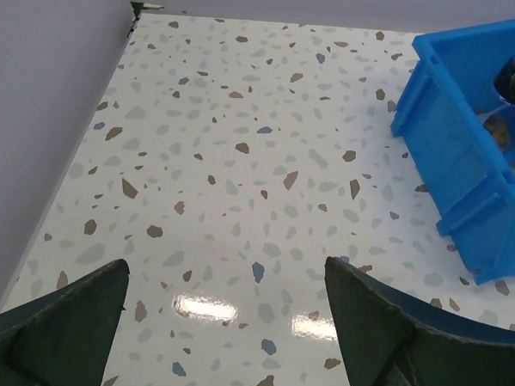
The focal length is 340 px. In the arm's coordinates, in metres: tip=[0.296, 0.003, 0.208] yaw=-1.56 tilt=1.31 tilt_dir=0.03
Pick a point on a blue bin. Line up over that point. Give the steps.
Blue bin: at (466, 172)
Where the gripper would land: (246, 326)
Gap right in the image ≈ 0.207 m
Gap up in the image ≈ 0.124 m
Image right, in the arm's axes = (cos(yaw), sin(yaw)) = (cos(-1.56), sin(-1.56)) = (0.011, -1.000)
Image up, in the arm's axes = (-sin(yaw), cos(yaw)) = (1.000, 0.011)
Move = gap right * image right + gap up * image up = 0.207 * (0.011, -1.000) + 0.124 * (1.000, 0.011) = (0.126, -0.206) m
New position = tip + move = (0.296, 0.003) + (0.126, -0.206) = (0.422, -0.203) m
Length of the move = sqrt(0.126^2 + (-0.206)^2) = 0.241 m
Lined up already (within 0.02 m)? 0.241 >= 0.02, so no
